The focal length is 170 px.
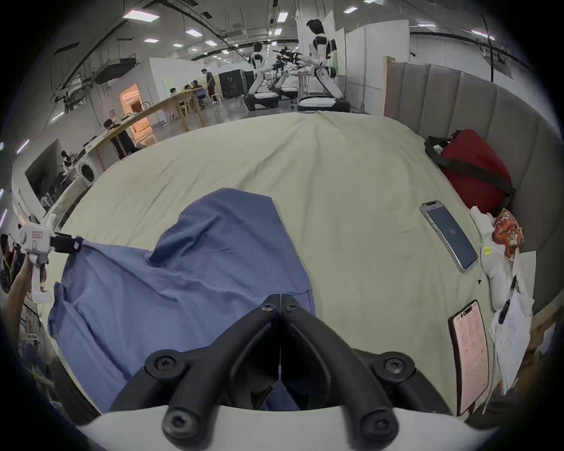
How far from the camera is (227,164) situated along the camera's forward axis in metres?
0.382

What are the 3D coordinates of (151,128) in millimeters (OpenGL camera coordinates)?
(-5208, 3871, -4557)

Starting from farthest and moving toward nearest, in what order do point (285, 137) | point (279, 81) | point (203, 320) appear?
point (279, 81) → point (285, 137) → point (203, 320)

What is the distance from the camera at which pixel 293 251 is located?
7.99 inches

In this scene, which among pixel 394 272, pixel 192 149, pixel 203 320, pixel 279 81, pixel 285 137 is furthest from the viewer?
pixel 279 81

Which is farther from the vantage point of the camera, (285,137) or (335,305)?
(285,137)

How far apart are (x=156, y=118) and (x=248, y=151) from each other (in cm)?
747.7

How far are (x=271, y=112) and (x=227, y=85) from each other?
504.5 centimetres

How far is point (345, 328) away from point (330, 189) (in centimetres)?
22.0

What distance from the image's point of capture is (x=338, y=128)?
0.510 m

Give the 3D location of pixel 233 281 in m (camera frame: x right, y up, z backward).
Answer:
(-0.057, -0.066, -0.184)

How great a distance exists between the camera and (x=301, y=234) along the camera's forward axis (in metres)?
0.222

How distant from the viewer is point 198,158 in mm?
441

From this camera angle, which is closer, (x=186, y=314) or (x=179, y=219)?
(x=186, y=314)

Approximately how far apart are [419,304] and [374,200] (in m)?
0.179

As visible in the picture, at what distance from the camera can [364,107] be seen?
2262mm

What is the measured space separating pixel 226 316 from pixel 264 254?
0.087 m

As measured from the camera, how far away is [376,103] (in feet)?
6.313

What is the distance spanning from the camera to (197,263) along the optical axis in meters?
0.202

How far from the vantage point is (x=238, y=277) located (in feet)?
0.612

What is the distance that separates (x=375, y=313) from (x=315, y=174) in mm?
260

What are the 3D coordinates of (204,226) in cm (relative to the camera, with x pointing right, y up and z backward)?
(-11.5, -0.1, -23.0)

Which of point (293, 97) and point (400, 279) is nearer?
point (400, 279)
